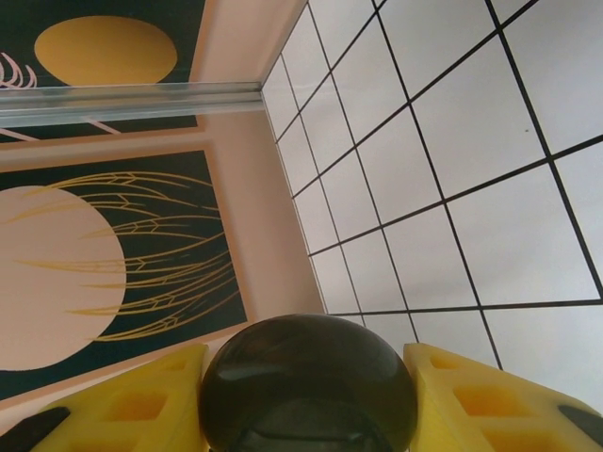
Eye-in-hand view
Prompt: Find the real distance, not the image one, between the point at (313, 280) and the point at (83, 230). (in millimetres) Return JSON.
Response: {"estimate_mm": 363}

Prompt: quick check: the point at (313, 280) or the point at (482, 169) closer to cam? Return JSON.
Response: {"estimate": "point at (482, 169)"}

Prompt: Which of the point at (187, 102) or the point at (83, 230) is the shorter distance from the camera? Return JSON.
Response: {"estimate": "point at (83, 230)"}

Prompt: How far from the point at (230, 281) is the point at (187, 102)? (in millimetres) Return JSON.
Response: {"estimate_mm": 319}

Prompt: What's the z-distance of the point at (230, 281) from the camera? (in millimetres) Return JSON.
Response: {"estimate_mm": 624}

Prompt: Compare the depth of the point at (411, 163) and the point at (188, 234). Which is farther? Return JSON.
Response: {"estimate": "point at (188, 234)"}

